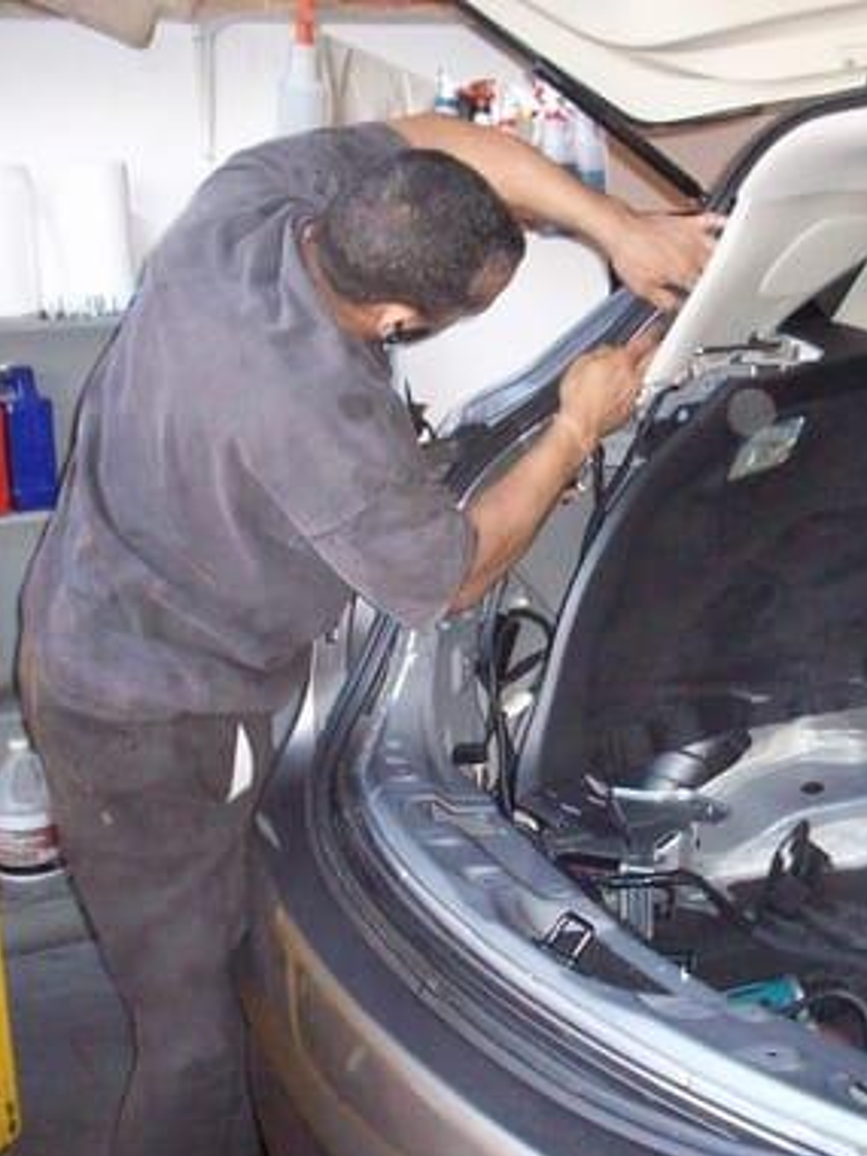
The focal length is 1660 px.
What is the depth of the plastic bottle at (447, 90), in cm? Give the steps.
Opposite edges: (446, 71), (446, 115)
Real size ≈ 11.8 cm
Size in the image = 115 − 71 = 44 px
Distance = focal length × real size ÷ size in the image = 1660 × 11.8 ÷ 44 = 445.2 cm
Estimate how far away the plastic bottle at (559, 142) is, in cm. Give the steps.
Opposite edges: (553, 111), (559, 165)
Real size ≈ 14.7 cm
Size in the image = √((559 − 553)² + (165 − 111)²) = 54 px
Distance = focal length × real size ÷ size in the image = 1660 × 14.7 ÷ 54 = 451.9 cm
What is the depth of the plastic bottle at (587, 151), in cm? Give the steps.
Opposite edges: (585, 115), (592, 186)
Real size ≈ 19.5 cm
Size in the image = √((592 − 585)² + (186 − 115)²) = 71 px
Distance = focal length × real size ÷ size in the image = 1660 × 19.5 ÷ 71 = 455.9 cm
